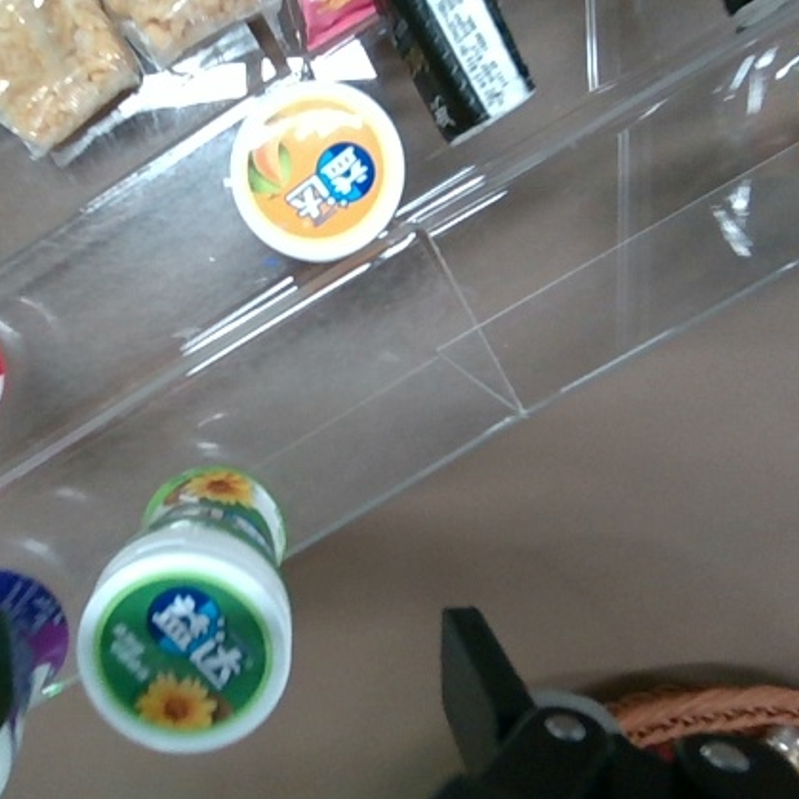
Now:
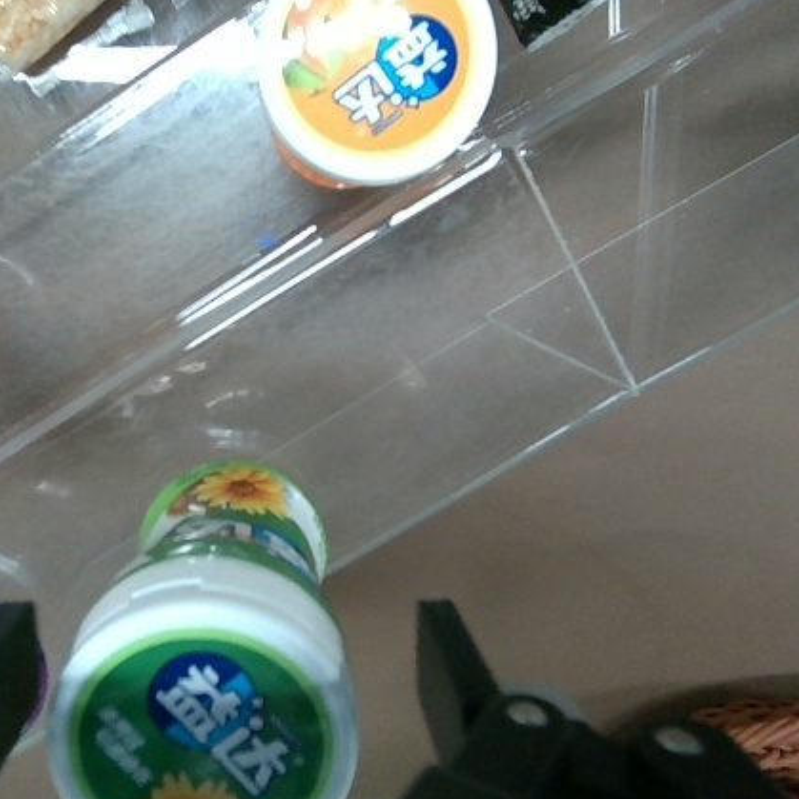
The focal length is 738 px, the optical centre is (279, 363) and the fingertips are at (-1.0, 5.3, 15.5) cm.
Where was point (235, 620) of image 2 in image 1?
[207, 566]
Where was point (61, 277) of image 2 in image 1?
[80, 320]
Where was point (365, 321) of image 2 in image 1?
[315, 360]
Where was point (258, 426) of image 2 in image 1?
[235, 440]
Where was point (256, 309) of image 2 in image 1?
[231, 353]
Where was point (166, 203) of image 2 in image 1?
[165, 262]
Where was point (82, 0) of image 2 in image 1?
[99, 96]
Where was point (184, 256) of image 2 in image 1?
[179, 304]
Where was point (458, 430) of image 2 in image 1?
[388, 443]
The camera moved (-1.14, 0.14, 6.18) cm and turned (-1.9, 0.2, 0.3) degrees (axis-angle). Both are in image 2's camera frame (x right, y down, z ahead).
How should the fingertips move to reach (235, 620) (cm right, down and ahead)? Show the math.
Same point in image 1: (207, 566)
Lens distortion: small
Without the rotation = (207, 566) rotated by (1.9, -0.2, -0.3) degrees = (206, 540)
Parallax in y = 540 - 620 = -80 px
Pixels from centre = 540 - 363 = 177 px
Depth = (focal length * move down - pixels from centre * move ahead) / parallax = (738 * 0.14 - 177 * 6.18) / (-80) = (103.32 - 1093.86) / (-80) = -990.54 / (-80) = 12.4 cm
Right of the camera = (x - centre x) * depth / focal length = (235 - 279) * 12.4 / 738 = -0.7 cm
Down from the camera = (y - centre y) * depth / focal length = (620 - 363) * 12.4 / 738 = 4.3 cm
From the fingertips = (right, down, depth) - fingertips = (-0.7, 4.3, 12.4) - (-1.0, 5.3, 15.5) = (0.3, -1.0, -3.1) cm
Between the fingers? maybe
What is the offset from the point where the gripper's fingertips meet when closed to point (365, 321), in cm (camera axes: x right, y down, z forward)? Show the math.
Same point in image 1: (315, 360)
Lens distortion: small
Without the rotation = (315, 360) rotated by (1.9, -0.2, -0.3) degrees = (312, 335)
Parallax in x = 312 - 365 = -53 px
Pixels from centre = 312 - 279 = 33 px
Depth = (focal length * move right - pixels from centre * move ahead) / parallax = (738 * (-1.14) - 33 * 6.18) / (-53) = (-841.32 - 203.94) / (-53) = -1045.26 / (-53) = 19.7 cm
Right of the camera = (x - centre x) * depth / focal length = (365 - 279) * 19.7 / 738 = 2.3 cm
Down from the camera = (y - centre y) * depth / focal length = (321 - 363) * 19.7 / 738 = -1.1 cm
From the fingertips = (right, down, depth) - fingertips = (2.3, -1.1, 19.7) - (-1.0, 5.3, 15.5) = (3.3, -6.4, 4.2) cm
Between the fingers? no
